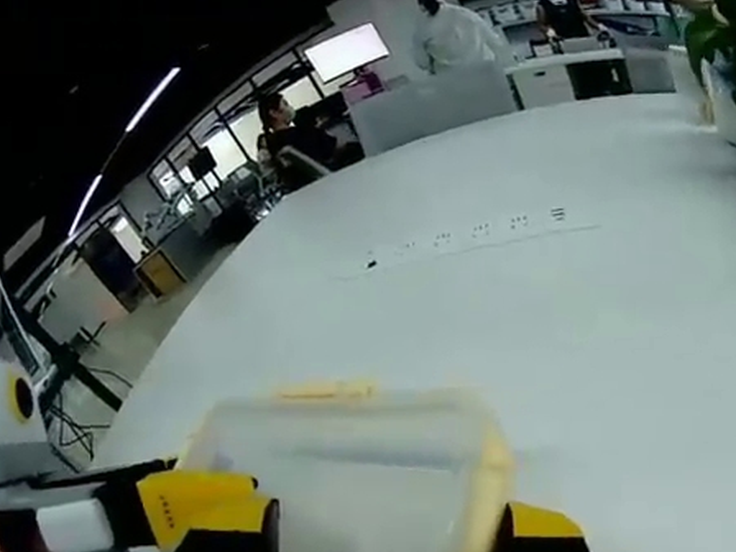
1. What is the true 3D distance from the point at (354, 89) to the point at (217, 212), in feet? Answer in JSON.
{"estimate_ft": 9.9}
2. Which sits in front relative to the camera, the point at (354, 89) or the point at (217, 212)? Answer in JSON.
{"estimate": "point at (354, 89)"}
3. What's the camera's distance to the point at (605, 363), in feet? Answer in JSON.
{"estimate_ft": 0.5}
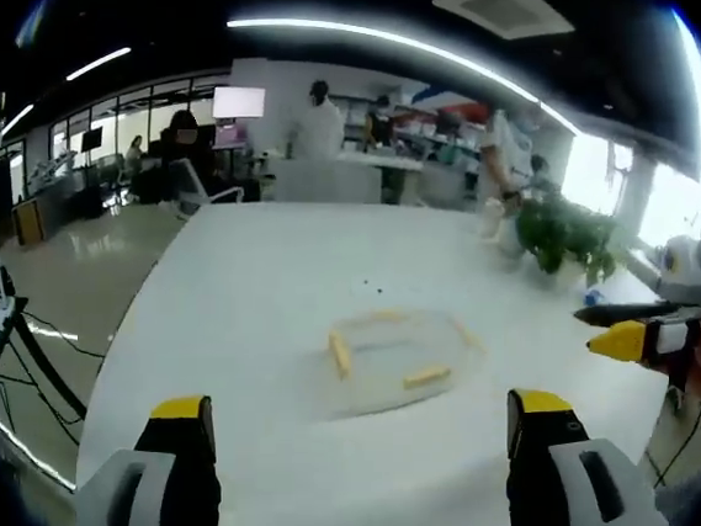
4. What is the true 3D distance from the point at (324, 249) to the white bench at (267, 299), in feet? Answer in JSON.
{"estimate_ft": 0.8}
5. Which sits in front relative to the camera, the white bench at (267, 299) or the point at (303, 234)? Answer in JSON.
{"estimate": "white bench at (267, 299)"}
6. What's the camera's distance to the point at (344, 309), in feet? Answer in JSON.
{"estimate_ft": 1.5}
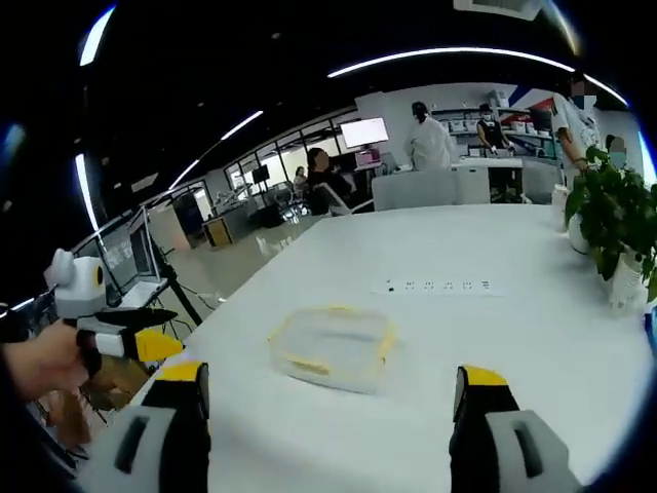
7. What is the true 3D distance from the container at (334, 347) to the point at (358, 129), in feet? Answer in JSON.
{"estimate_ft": 9.3}
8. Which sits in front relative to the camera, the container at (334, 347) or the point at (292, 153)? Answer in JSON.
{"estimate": "container at (334, 347)"}
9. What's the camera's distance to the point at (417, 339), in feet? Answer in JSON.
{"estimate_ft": 1.1}
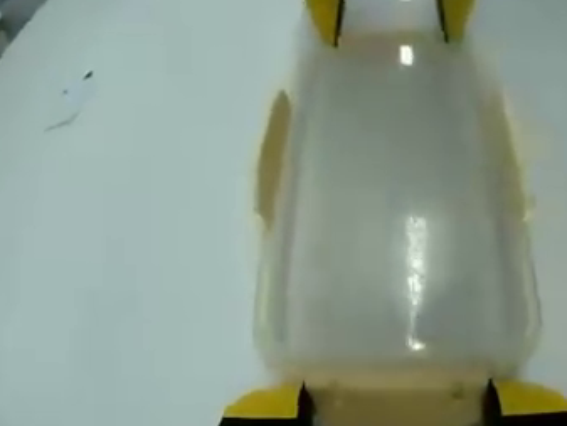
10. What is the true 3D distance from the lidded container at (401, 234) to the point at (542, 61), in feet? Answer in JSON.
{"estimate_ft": 0.5}
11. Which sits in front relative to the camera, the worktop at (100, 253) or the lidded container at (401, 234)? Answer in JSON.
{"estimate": "lidded container"}
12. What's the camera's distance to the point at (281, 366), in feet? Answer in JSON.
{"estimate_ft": 0.4}
